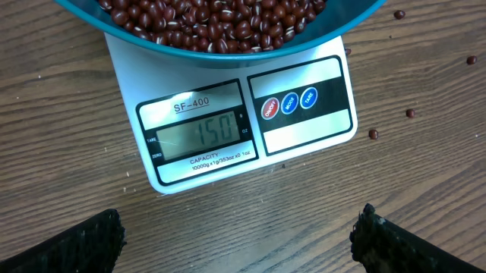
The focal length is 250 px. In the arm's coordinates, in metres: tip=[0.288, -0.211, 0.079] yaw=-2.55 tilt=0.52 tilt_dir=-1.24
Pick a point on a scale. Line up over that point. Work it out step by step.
Scale: pixel (223, 121)
Where the gripper would land: (225, 188)
Gap right in the image: about -0.004 m
Gap up in the image: about 0.046 m
Image right, in the arm's axes = (cos(yaw), sin(yaw)) = (cos(-2.55), sin(-2.55)) = (-0.830, -0.558)
Image up, in the arm's axes = (-sin(yaw), cos(yaw)) = (0.558, -0.830)
Move = gap right * image right + gap up * image up = -0.004 * (-0.830, -0.558) + 0.046 * (0.558, -0.830) = (0.029, -0.036) m
New position = tip + move = (0.288, -0.211) + (0.029, -0.036) = (0.317, -0.247) m
Distance to move = sqrt(0.029^2 + (-0.036)^2) = 0.046 m
Lined up before moving (within 0.02 m)? 0.046 >= 0.02, so no
